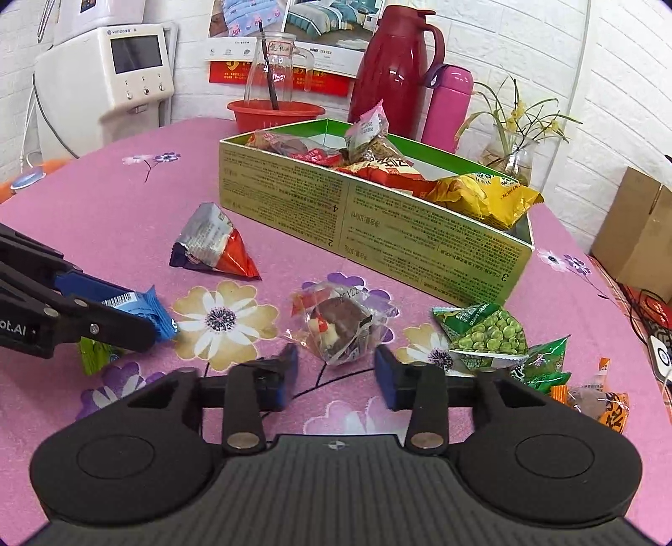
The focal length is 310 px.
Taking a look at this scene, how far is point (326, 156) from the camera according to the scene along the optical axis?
283mm

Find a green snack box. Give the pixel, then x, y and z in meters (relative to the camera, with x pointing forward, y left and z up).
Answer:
(378, 227), at (0.225, -0.030, 0.033)

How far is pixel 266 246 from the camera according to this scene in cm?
25.3

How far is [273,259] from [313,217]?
0.046m

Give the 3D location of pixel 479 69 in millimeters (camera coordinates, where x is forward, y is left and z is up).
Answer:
(487, -286, 411)

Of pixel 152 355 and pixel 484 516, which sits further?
pixel 152 355

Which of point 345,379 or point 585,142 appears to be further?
point 585,142

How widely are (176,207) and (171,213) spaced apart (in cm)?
1.2

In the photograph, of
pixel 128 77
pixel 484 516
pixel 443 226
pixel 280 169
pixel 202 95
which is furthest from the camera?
pixel 202 95

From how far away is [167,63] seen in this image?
22.82 inches

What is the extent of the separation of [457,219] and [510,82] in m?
0.532

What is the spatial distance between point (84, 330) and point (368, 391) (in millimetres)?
144

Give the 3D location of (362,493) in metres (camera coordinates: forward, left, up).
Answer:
(0.041, -0.004, -0.035)

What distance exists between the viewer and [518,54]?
17.30 inches

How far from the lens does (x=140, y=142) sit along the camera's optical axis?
0.467 meters

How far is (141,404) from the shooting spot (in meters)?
0.066

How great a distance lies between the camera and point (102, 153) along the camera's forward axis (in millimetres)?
410

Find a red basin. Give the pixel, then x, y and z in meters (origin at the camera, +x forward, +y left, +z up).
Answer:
(275, 116), at (0.462, 0.102, 0.257)

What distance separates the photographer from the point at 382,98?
0.478 metres
